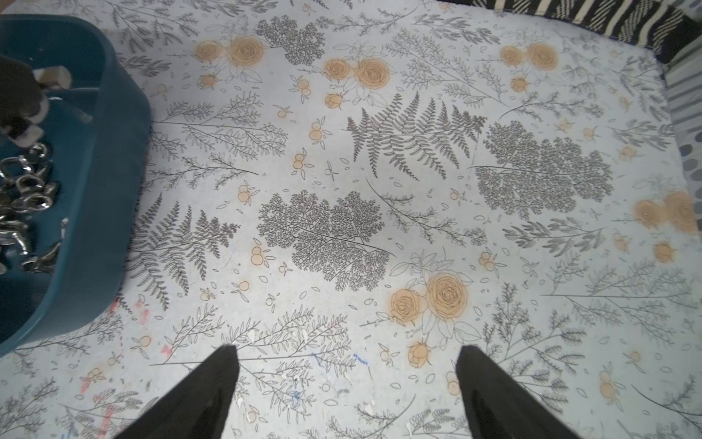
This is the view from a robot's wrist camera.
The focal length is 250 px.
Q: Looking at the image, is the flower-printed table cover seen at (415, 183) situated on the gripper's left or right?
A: right
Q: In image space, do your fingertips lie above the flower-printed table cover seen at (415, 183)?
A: no
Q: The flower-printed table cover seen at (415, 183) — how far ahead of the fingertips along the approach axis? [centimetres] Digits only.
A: 18.0
